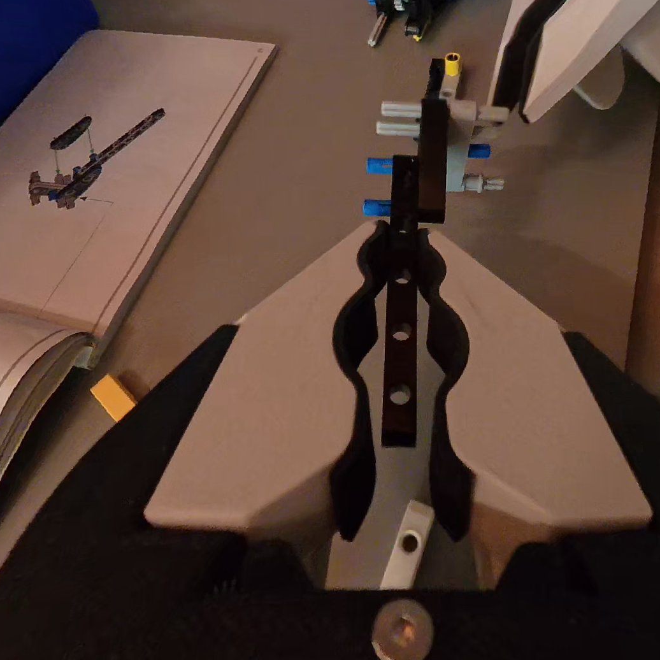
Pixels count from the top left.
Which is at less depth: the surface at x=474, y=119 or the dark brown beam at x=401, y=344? The dark brown beam at x=401, y=344
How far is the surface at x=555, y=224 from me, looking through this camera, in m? 0.196m
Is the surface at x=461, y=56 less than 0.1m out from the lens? No
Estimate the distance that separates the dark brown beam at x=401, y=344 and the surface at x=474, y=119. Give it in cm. 7.6cm
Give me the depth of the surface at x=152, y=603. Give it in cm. 6.3cm
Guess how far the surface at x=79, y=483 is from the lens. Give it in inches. 3.0in
